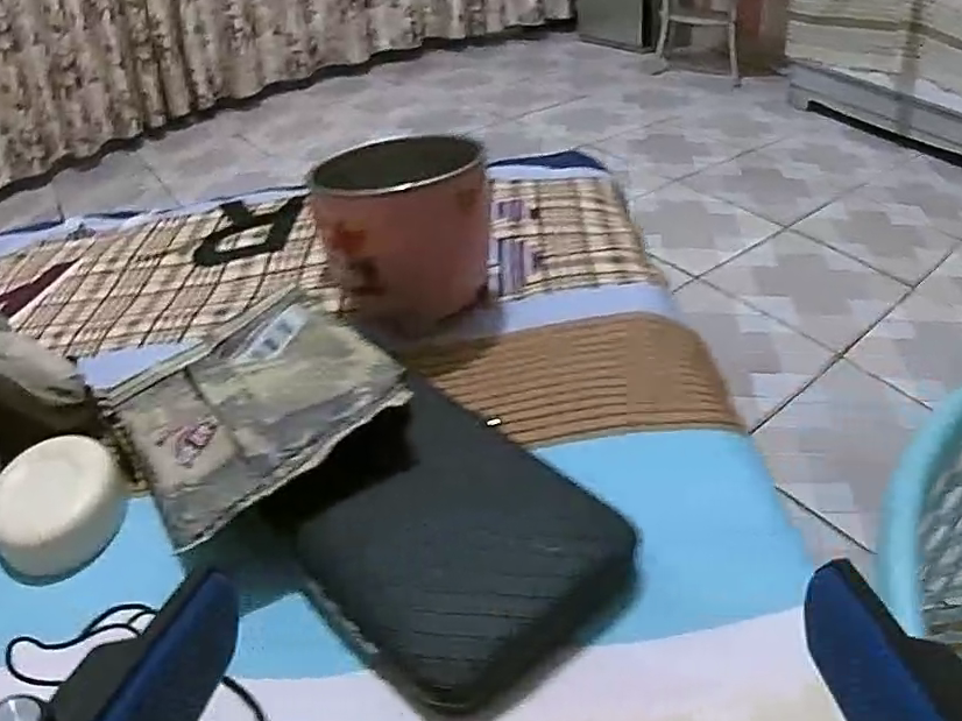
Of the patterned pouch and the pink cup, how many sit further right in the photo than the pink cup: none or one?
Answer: none
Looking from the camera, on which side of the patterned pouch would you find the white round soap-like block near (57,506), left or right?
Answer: left
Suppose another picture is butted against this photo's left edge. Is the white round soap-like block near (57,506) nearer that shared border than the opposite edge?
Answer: yes
